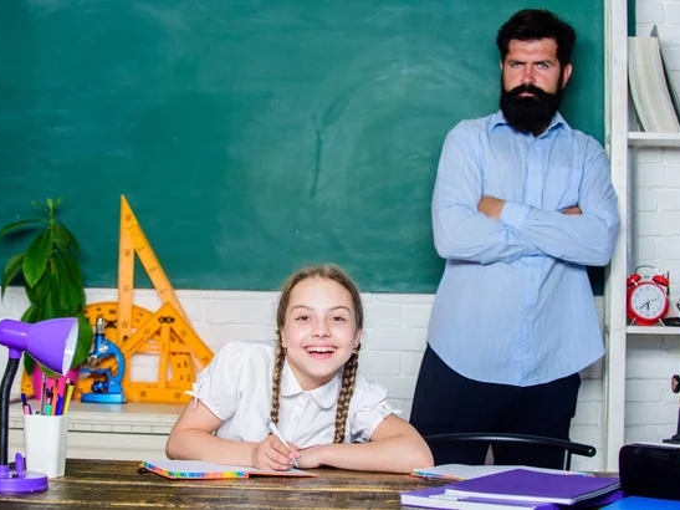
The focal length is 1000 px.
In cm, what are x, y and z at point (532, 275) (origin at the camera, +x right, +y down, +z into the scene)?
(56, 6, 290)

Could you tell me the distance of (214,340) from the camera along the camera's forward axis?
3377mm

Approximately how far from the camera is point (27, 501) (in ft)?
4.54

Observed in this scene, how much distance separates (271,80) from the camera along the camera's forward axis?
3.40m

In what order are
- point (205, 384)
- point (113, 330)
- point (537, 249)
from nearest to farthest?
point (205, 384)
point (537, 249)
point (113, 330)

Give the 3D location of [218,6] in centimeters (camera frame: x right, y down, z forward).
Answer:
(-42, -85, 343)

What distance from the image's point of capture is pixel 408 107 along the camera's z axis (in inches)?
132

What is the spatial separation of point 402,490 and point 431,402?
1425 mm

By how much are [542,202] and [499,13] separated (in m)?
0.74

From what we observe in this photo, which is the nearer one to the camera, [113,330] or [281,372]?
[281,372]

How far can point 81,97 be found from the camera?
3466mm

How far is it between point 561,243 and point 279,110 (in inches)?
43.5

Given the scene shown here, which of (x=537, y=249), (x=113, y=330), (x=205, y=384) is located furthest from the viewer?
(x=113, y=330)

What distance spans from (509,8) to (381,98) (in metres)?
0.52

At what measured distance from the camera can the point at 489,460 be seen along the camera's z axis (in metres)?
3.20

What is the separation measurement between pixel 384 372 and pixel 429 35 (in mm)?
1141

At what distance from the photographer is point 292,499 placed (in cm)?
142

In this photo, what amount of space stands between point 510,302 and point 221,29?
1.38 m

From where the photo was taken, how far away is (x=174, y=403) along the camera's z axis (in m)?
3.28

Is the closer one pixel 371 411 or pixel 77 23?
pixel 371 411

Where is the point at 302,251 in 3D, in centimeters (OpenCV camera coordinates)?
(-13, -1, 337)

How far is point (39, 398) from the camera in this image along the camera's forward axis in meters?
3.29
